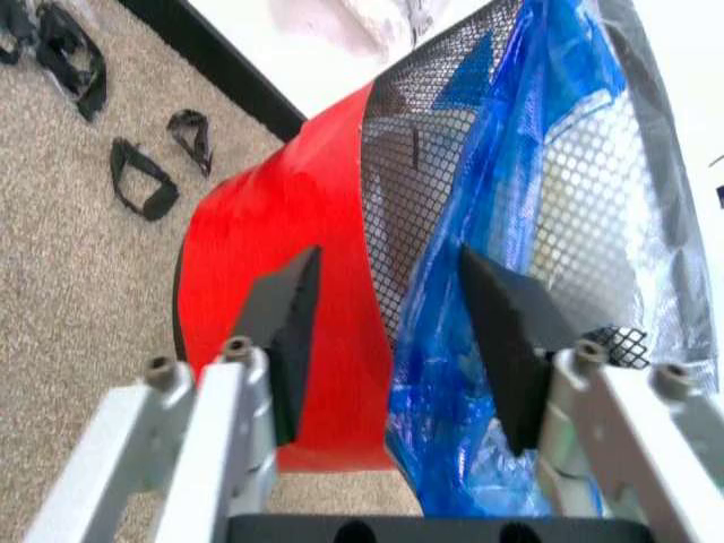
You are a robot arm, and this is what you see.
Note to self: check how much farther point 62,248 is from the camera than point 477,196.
15.6 cm
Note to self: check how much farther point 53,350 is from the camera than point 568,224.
13.8 cm
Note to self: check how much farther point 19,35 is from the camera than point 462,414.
16.4 cm
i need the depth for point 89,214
31.5 cm
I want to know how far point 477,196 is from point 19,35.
38.6 cm
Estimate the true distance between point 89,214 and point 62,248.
3.3 cm
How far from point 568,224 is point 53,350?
34.0 cm
